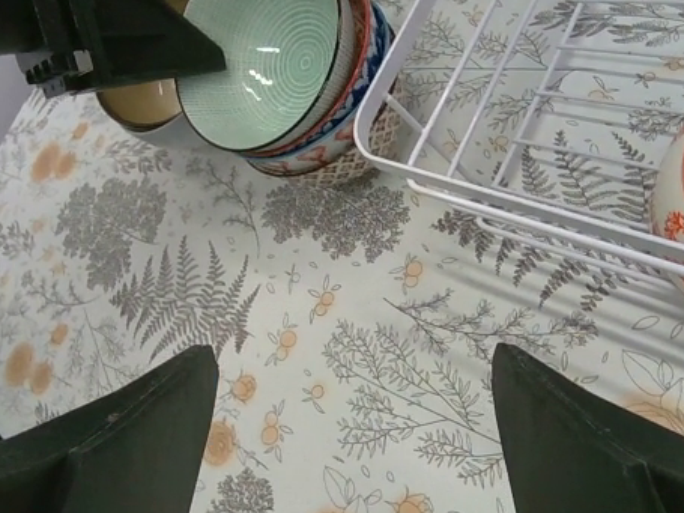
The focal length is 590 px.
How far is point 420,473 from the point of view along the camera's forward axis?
0.302 metres

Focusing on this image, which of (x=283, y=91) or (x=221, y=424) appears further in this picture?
(x=221, y=424)

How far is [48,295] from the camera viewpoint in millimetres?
538

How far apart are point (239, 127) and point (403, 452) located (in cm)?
19.6

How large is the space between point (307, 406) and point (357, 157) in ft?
0.493

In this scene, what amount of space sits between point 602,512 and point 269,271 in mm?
339

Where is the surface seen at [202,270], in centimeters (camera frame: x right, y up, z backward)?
(-10.4, -1.0, -44.3)

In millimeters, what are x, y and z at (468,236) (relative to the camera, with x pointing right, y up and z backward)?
(72, 11, -337)

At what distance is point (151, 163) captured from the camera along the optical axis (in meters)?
0.526

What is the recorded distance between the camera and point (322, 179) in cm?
35.0

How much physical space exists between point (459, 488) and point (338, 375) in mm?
97

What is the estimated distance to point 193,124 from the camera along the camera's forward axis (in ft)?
1.078

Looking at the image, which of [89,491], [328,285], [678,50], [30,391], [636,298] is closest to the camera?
[89,491]

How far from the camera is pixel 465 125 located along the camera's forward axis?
1.198 ft

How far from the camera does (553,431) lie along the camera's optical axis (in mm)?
100

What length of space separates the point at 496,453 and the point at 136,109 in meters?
0.353

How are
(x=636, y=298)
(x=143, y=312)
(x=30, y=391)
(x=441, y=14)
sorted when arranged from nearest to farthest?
1. (x=636, y=298)
2. (x=441, y=14)
3. (x=143, y=312)
4. (x=30, y=391)

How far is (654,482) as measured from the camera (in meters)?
0.066

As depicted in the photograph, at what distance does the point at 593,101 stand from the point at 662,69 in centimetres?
3.7

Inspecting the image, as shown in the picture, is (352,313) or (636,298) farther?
(352,313)

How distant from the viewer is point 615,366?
0.272 m

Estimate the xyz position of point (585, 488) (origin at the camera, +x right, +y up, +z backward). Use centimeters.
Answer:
(3.7, -3.5, -8.6)
